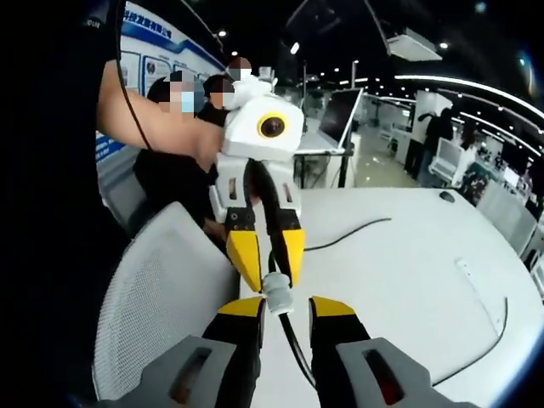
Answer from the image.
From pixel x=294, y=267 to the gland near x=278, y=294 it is 3 centimeters.
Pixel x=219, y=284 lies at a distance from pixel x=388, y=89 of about 569 centimeters.
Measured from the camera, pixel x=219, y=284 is 35 centimeters away.
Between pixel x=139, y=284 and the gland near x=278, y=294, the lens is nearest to the gland near x=278, y=294.
